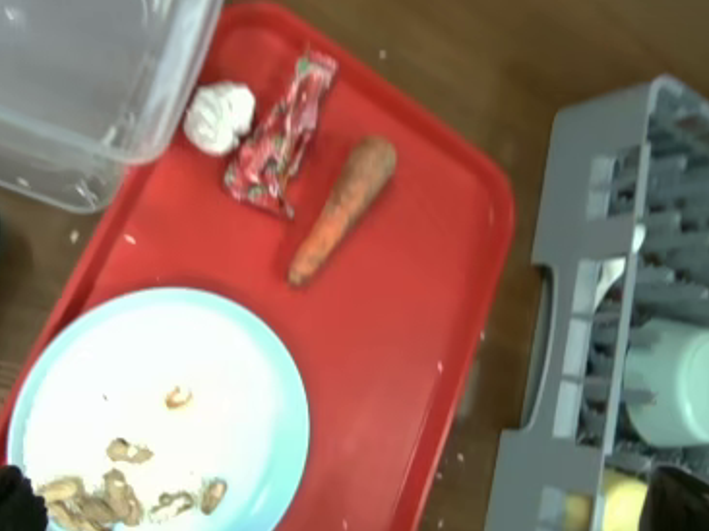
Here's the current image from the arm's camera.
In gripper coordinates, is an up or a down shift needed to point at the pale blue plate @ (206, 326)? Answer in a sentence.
To aim directly at the pale blue plate @ (206, 326), the end effector must shift, in its own frame, down.

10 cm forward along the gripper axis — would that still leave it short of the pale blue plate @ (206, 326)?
Yes

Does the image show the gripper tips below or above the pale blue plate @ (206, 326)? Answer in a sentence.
The gripper tips appear below the pale blue plate @ (206, 326) in the image.

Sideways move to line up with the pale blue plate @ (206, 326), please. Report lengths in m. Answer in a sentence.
The lateral offset of the pale blue plate @ (206, 326) from the gripper fingertips is 0.09 m left.

